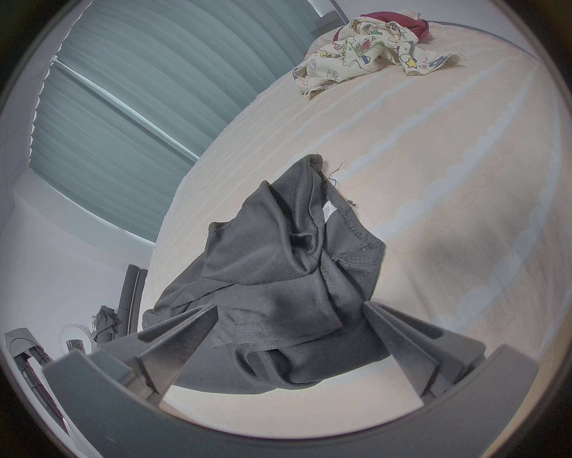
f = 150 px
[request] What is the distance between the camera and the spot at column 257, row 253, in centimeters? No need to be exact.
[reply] Depth: 15cm.
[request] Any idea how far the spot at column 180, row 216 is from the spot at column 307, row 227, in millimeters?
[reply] I get 646mm.
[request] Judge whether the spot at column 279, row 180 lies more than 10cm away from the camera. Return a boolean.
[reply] true
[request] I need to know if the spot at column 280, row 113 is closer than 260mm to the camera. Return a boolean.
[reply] false
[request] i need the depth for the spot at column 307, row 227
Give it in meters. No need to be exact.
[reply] I'd say 0.13m.
